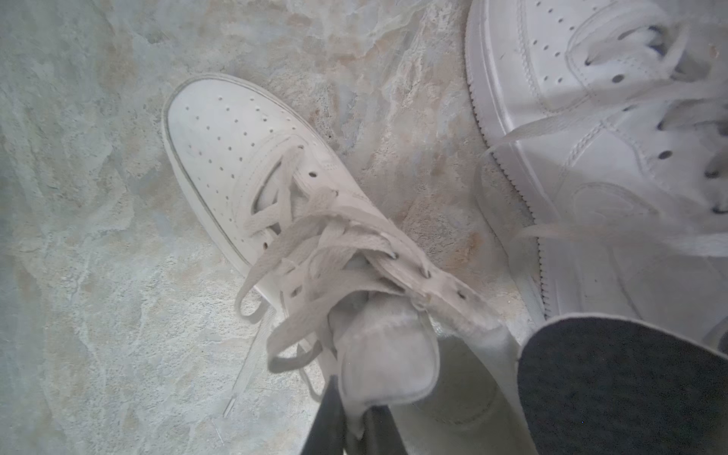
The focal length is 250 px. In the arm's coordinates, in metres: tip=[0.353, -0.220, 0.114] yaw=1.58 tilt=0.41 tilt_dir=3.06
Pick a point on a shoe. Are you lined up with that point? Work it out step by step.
Shoe: at (597, 82)
Where the gripper would land: (353, 383)
Error right in the image: about 0.117 m
Error up in the image: about 0.118 m
Image right, in the arm's axes = (cos(yaw), sin(yaw)) = (cos(1.58), sin(1.58)) = (-0.009, 1.000)
Image up, in the arm's axes = (-sin(yaw), cos(yaw)) = (-1.000, -0.009)
Move = error right * image right + error up * image up = 0.117 * (-0.009, 1.000) + 0.118 * (-1.000, -0.009) = (-0.119, 0.116) m
Target = tip + move = (0.353, -0.220) + (-0.119, 0.116) = (0.234, -0.104) m
Distance to move = sqrt((-0.119)^2 + 0.116^2) = 0.166 m
Lined up (within 0.02 m)? 0.166 >= 0.02, so no
